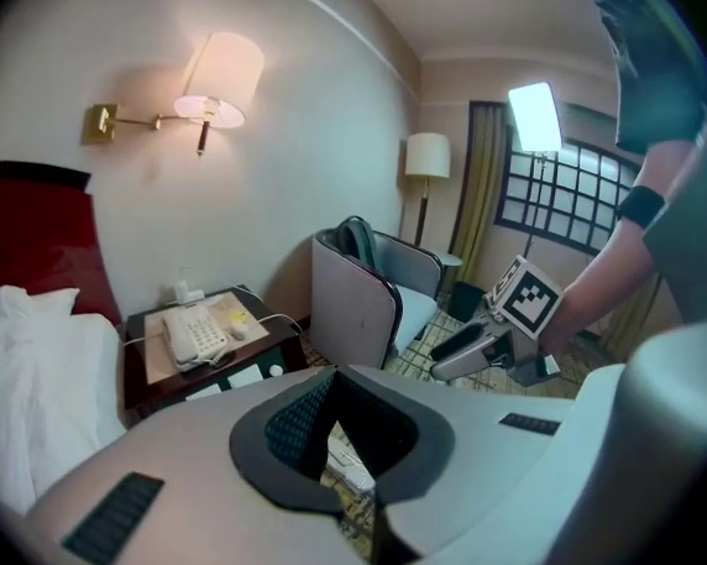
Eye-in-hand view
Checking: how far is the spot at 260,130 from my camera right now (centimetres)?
About 60.9 cm.

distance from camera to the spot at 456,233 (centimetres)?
About 195.2 cm.

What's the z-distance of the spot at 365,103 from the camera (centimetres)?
About 102.0 cm.

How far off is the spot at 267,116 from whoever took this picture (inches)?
About 23.7 in.

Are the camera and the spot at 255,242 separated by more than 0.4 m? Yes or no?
Yes.

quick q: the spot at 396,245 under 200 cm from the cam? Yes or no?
Yes.

